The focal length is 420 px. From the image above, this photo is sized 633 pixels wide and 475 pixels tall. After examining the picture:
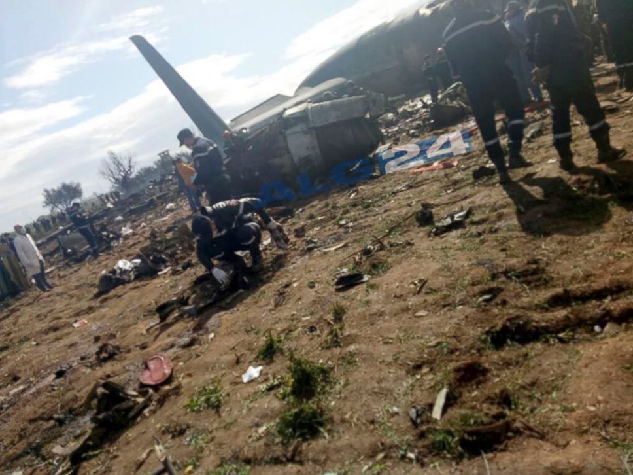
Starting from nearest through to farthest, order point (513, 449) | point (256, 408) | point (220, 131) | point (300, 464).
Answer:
1. point (513, 449)
2. point (300, 464)
3. point (256, 408)
4. point (220, 131)

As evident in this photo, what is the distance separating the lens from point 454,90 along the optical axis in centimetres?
1106

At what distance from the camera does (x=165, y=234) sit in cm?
1229

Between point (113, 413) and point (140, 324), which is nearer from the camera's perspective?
point (113, 413)

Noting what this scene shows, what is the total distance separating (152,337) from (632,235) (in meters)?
4.95

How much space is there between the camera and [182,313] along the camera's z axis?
564cm

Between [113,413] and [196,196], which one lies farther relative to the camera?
[196,196]

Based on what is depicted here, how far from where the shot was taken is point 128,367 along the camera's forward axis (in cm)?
454

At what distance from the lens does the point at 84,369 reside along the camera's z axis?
5.05m

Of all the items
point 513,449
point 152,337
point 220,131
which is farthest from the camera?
point 220,131

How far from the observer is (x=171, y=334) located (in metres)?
5.01

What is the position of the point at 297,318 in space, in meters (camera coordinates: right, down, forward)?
(-0.18, 0.75, 3.91)

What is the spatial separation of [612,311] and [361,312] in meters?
1.71

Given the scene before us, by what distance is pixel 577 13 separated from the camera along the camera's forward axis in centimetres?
947

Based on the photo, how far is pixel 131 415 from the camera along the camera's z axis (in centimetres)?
343

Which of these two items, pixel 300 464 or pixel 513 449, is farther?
pixel 300 464

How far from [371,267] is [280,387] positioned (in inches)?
68.0

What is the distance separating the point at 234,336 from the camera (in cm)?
415

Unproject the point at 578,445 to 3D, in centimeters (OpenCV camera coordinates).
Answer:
(108, 86, 174)

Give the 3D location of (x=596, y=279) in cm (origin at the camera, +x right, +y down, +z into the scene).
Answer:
(176, 26, 265)

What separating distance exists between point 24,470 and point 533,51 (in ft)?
20.5

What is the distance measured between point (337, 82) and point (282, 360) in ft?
44.6

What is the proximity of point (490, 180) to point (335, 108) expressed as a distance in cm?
487
